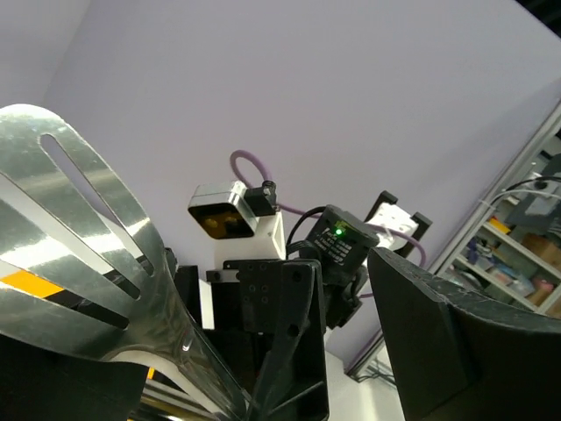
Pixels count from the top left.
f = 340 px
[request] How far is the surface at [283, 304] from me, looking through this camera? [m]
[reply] The camera is 0.215 m from the surface at [283, 304].
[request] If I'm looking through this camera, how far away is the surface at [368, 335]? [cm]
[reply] Roughly 89.8 cm from the viewpoint.
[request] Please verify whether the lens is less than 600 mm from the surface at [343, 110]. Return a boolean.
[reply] False
